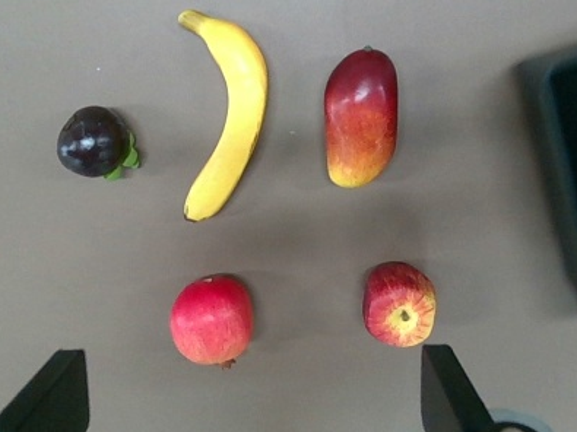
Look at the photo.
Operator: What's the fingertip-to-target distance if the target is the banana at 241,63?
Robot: The fingertips are 34.7 cm from the banana at 241,63.
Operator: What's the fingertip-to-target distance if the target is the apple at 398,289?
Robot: The fingertips are 35.4 cm from the apple at 398,289.
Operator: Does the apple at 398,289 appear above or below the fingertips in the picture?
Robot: In the picture, the apple at 398,289 is above the fingertips.
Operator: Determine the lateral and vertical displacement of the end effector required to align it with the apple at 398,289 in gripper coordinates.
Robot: To line the gripper up with the apple at 398,289 in its own frame, it should move 10.1 cm to the right and 9.3 cm down.
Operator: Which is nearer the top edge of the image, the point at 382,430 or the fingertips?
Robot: The fingertips are nearer the top of the image than the point at 382,430.
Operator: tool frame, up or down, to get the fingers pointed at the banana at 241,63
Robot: For pointing at the banana at 241,63, the required vertical shift in the end effector's frame is up.
